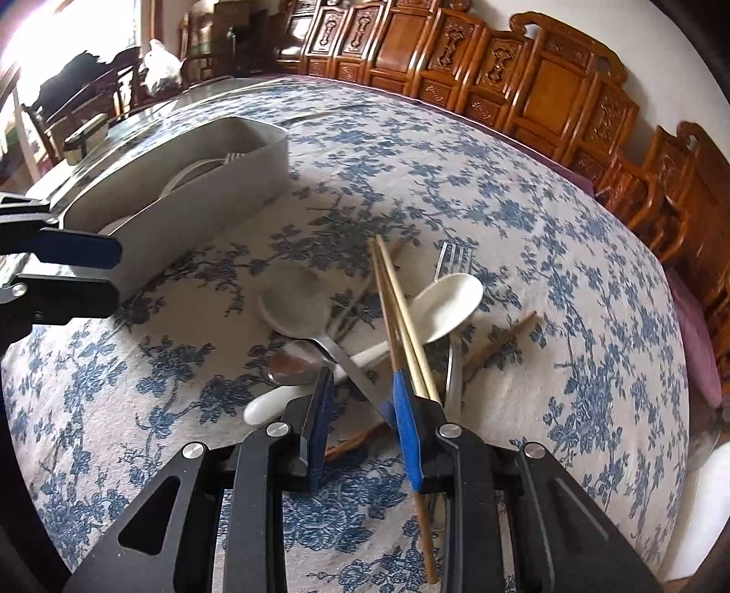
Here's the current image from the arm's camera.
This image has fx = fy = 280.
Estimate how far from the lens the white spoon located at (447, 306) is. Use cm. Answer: roughly 16.8 centimeters
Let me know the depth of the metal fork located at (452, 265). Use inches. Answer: roughly 8.1 inches
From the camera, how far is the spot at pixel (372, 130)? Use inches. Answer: roughly 13.9 inches
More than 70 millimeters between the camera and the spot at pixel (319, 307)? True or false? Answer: true
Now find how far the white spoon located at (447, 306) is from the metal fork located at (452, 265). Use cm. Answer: roughly 5.2 centimeters
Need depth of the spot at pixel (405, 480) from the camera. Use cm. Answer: roughly 11.9 centimeters
